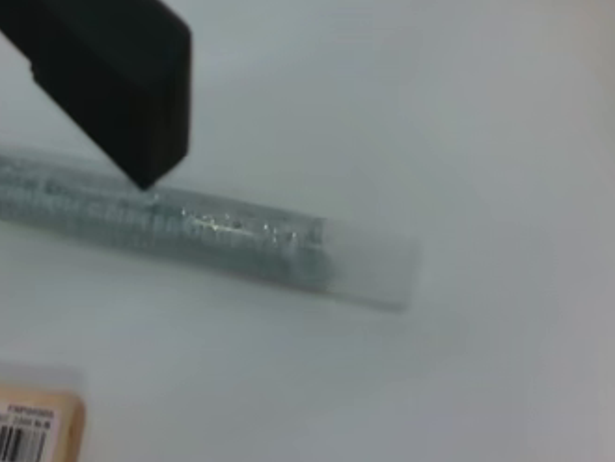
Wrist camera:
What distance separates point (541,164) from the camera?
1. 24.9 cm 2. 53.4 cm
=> 1. 24.9 cm
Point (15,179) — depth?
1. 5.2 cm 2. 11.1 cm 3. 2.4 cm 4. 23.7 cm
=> 4. 23.7 cm
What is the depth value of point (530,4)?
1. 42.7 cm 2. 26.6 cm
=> 2. 26.6 cm
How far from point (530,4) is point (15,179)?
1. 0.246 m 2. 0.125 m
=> 2. 0.125 m
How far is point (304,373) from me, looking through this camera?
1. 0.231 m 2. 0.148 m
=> 1. 0.231 m
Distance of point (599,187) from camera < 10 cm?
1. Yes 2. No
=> 2. No
